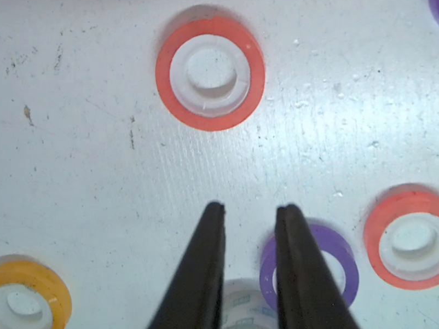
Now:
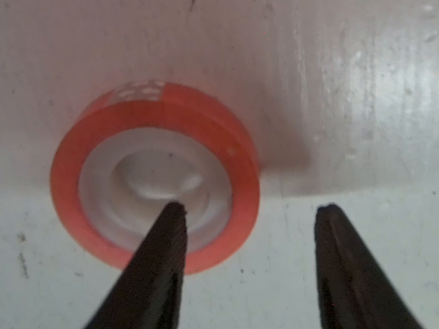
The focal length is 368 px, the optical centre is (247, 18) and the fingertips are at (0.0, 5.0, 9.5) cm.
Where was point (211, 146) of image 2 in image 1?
[238, 44]
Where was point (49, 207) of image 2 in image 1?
[149, 97]
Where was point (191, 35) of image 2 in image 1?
out of view
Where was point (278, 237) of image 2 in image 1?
[278, 112]
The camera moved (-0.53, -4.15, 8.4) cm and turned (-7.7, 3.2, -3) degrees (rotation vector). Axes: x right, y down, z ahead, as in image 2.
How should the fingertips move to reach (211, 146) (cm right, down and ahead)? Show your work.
Same point in image 1: (238, 44)
Lens distortion: small
Without the rotation = (238, 44) rotated by (7.7, -3.2, 3) degrees = (217, -7)
Parallax in y = -7 − 146 = -153 px
Pixels from centre = -7 − 18 = -25 px
Depth = (focal length × move down − pixels from centre × move ahead) ÷ parallax = (368 × (-4.15) − (-25) × 8.4) ÷ (-153) = (-1527.2 − (-210)) ÷ (-153) = -1317.2 ÷ (-153) = 8.6 cm
Right of the camera ≈ -0.9 cm
Down from the camera ≈ 2.8 cm
Offset = (right, down, depth) − fingertips = (-0.9, 2.8, 8.6) − (0.0, 5.0, 9.5) = (-0.9, -2.2, -0.9) cm
Between the fingers? no
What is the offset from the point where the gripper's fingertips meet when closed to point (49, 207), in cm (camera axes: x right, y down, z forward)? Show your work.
Same point in image 1: (149, 97)
Lens distortion: small
Without the rotation = (149, 97) rotated by (7.7, -3.2, 3) degrees = (126, 42)
Parallax in y = 42 − 207 = -165 px
Pixels from centre = 42 − 18 = 24 px
Depth = (focal length × move down − pixels from centre × move ahead) ÷ parallax = (368 × (-4.15) − 24 × 8.4) ÷ (-165) = (-1527.2 − 201.6) ÷ (-165) = -1728.8 ÷ (-165) = 10.5 cm
Right of the camera ≈ -5.7 cm
Down from the camera ≈ 5.1 cm
Offset = (right, down, depth) − fingertips = (-5.7, 5.1, 10.5) − (0.0, 5.0, 9.5) = (-5.7, 0.1, 1.0) cm
Between the fingers? no
